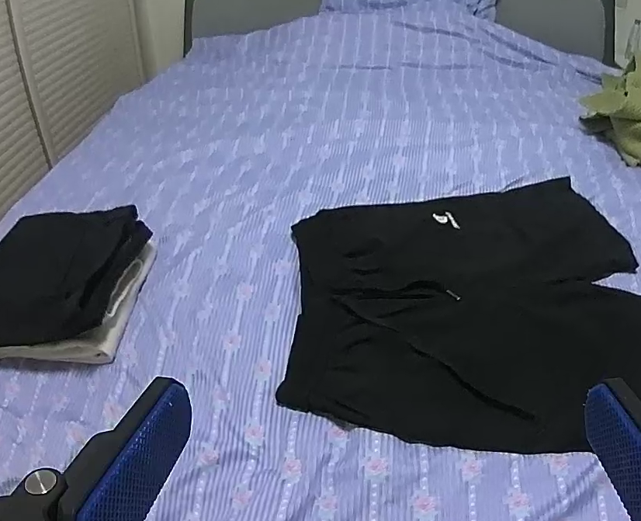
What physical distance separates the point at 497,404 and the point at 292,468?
0.783 ft

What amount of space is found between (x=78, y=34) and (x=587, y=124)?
6.830 feet

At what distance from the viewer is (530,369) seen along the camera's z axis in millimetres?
525

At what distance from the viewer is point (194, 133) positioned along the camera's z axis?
1.12 metres

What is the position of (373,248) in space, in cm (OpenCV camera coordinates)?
(7.8, -1.7, 70.1)

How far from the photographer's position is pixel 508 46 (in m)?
1.44

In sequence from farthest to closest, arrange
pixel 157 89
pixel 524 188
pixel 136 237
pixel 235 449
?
pixel 157 89 > pixel 524 188 > pixel 136 237 > pixel 235 449

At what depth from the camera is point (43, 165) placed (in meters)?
1.75

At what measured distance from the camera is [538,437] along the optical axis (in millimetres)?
469

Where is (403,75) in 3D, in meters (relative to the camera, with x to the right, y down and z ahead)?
(0.235, -0.550, 1.335)

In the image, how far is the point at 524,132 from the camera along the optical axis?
3.297ft

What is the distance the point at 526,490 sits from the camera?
0.43m

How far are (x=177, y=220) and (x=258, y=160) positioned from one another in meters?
0.22

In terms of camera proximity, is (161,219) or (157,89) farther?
(157,89)

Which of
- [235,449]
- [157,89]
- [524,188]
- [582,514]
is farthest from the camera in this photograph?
[157,89]

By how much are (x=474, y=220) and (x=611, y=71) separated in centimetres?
119.3

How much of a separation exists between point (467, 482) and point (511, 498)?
51 mm

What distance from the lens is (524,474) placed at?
44.2cm

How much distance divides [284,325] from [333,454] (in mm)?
199

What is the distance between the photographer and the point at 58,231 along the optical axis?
0.72 metres

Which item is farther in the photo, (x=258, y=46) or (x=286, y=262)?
(x=258, y=46)

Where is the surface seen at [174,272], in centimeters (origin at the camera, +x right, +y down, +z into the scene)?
(-22.9, 1.9, 72.8)
